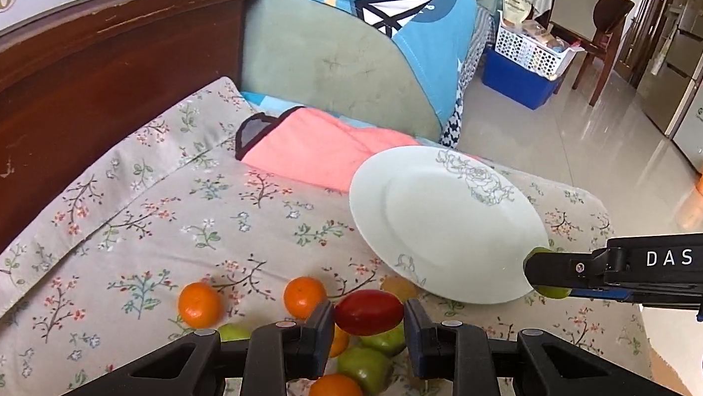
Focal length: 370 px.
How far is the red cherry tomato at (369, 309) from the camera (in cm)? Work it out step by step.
True size ~ 1.7 cm
Endpoints: (369, 290), (369, 335)
Size in the image = 335 - 290 = 45 px
Depth = focal length * true size / size in the image = 370 * 1.7 / 45 = 14.0 cm
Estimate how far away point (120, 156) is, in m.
0.296
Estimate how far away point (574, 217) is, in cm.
42.6
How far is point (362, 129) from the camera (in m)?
0.425
